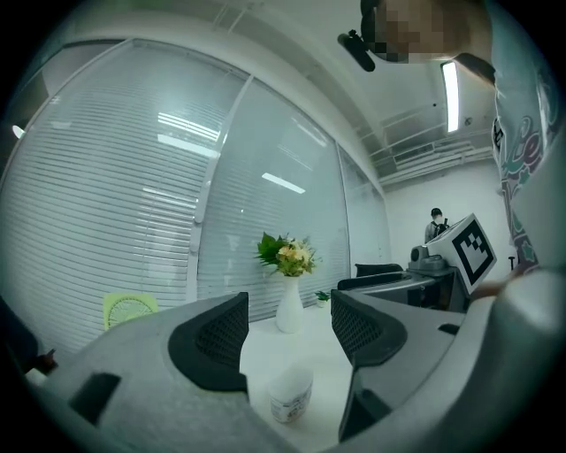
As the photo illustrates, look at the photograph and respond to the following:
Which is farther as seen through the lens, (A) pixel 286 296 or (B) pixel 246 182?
(B) pixel 246 182

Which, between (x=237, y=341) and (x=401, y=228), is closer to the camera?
(x=237, y=341)

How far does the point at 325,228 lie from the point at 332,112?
74.72 inches

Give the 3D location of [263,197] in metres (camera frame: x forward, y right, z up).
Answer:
(0.604, -0.112, 0.139)

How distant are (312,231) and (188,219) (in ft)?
2.06

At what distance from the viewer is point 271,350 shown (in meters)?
0.28

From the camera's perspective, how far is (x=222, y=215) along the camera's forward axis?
1.548 feet

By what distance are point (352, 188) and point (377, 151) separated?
6.576ft

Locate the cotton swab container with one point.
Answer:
[289,395]

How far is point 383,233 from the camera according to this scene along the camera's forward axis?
2047 millimetres

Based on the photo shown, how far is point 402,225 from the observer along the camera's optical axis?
2352mm

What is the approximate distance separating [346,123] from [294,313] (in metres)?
2.81

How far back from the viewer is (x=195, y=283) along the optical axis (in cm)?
35.8

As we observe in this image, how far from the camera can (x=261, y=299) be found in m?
0.52

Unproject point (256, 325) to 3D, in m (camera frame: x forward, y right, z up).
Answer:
(0.422, -0.116, -0.361)

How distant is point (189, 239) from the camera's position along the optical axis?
0.38 metres

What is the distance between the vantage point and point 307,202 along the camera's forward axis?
80.0 centimetres

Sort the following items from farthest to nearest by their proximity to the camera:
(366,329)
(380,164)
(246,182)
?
1. (380,164)
2. (246,182)
3. (366,329)
